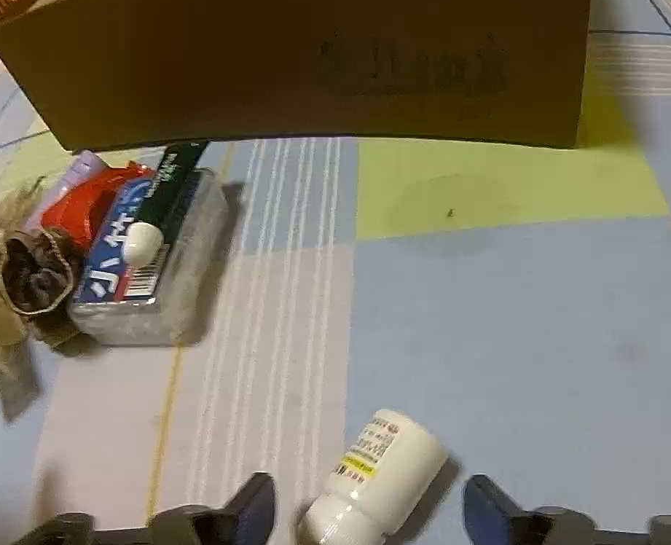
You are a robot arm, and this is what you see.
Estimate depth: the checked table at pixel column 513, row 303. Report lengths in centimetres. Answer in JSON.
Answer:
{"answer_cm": 20.6}
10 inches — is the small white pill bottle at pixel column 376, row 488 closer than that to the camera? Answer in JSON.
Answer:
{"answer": true}
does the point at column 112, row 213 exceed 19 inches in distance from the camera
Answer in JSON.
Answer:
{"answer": false}
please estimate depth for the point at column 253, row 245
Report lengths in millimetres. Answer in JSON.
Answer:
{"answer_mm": 257}
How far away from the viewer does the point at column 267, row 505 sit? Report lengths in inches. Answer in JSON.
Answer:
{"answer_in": 4.6}
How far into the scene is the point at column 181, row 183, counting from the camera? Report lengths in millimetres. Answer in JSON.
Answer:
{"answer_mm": 242}
